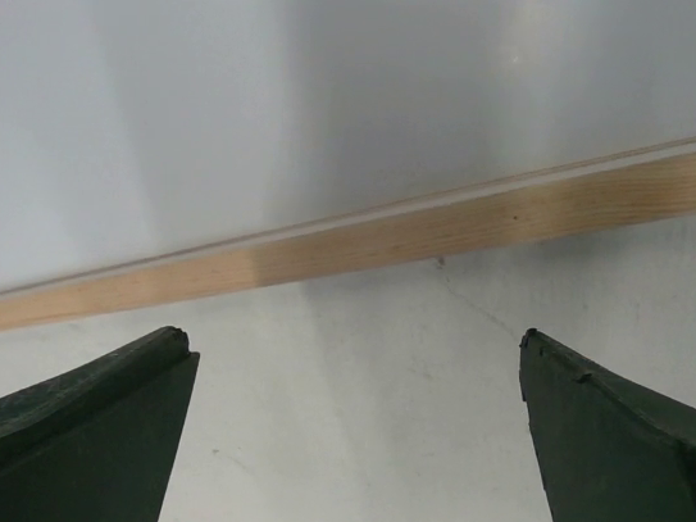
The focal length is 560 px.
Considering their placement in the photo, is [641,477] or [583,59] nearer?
[641,477]

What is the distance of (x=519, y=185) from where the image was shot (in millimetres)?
149

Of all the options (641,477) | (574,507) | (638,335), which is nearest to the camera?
(641,477)

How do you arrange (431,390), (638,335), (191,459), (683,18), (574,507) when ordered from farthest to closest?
(191,459), (431,390), (638,335), (683,18), (574,507)

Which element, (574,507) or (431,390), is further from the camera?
(431,390)

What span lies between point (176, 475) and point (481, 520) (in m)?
0.160

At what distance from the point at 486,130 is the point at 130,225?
0.144 meters

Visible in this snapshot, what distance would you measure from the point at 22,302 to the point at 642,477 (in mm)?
256

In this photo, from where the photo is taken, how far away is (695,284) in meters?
0.152

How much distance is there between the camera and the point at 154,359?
12.5 cm

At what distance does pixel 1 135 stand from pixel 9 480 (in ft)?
0.635

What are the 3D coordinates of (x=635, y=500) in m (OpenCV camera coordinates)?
(0.043, 0.036, 0.080)

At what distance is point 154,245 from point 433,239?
11.9 centimetres

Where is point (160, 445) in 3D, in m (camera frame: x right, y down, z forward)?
(-0.043, 0.042, 0.128)

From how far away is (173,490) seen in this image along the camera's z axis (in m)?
0.297

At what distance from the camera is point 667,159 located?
0.428 ft

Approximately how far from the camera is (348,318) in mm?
204

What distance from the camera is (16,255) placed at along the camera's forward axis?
0.840 feet

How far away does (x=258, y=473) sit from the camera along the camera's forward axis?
26.4cm

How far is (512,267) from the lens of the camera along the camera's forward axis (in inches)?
6.70

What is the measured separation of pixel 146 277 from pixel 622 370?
17.2 cm

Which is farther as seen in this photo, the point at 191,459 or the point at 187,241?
the point at 191,459

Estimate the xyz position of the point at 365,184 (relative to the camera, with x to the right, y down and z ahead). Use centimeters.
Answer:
(0.6, -2.4, 17.8)
